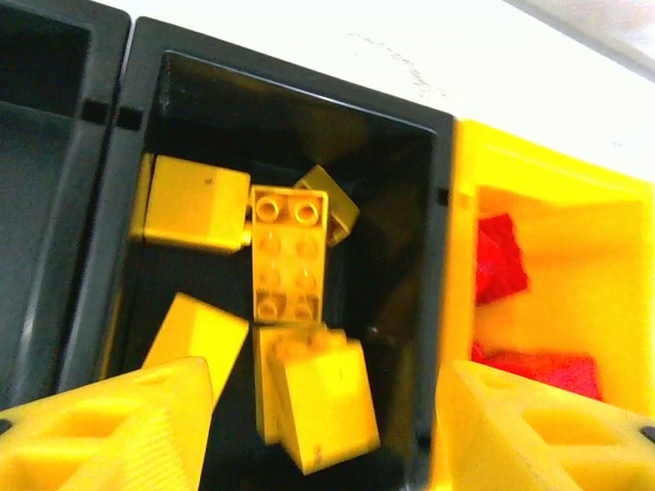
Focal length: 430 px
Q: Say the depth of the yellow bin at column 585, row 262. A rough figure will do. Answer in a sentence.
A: The depth of the yellow bin at column 585, row 262 is 23 centimetres.
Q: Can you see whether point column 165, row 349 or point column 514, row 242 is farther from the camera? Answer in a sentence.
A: Measured from the camera, the farther of point column 165, row 349 and point column 514, row 242 is point column 514, row 242.
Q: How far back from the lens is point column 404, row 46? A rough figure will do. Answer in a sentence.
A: From where the picture was taken, point column 404, row 46 is about 26 centimetres away.
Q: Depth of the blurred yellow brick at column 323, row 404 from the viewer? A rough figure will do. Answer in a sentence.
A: The photo places the blurred yellow brick at column 323, row 404 at a depth of 16 centimetres.
